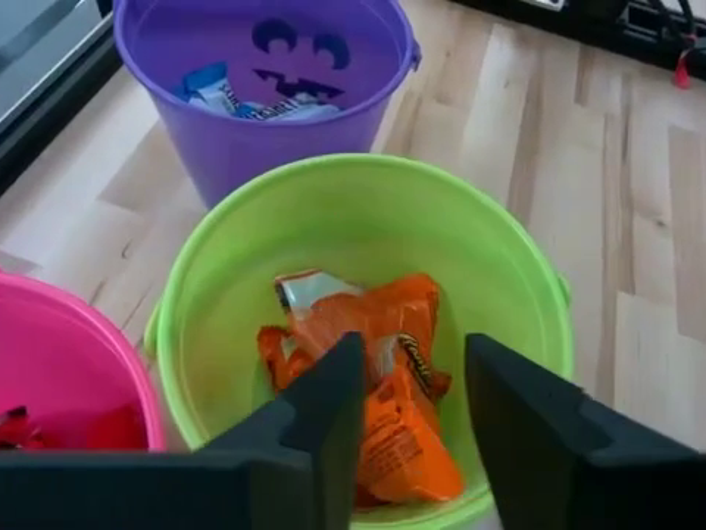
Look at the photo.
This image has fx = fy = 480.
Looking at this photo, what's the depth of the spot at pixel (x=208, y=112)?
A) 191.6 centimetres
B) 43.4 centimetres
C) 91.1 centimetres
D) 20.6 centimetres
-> D)
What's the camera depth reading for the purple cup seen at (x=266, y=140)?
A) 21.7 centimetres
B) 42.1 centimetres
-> A)
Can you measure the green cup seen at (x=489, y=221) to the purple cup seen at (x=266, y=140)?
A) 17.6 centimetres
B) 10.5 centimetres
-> B)
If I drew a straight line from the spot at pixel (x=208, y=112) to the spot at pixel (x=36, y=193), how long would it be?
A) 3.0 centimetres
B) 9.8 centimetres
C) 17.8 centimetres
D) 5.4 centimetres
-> C)
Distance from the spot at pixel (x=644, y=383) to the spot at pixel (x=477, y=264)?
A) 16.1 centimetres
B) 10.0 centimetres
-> A)
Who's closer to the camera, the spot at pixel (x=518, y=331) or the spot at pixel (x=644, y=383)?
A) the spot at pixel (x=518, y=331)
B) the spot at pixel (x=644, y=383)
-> A)
